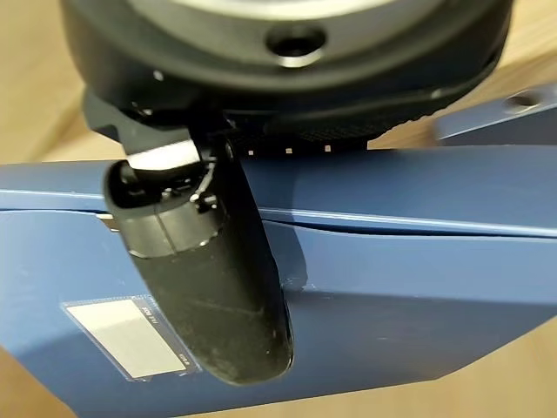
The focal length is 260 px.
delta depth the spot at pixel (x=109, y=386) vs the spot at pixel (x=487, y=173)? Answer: Estimated 9.6 cm.
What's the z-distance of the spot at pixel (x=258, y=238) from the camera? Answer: I'd estimate 6.9 cm.
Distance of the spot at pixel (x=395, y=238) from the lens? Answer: It's about 8.3 cm away.
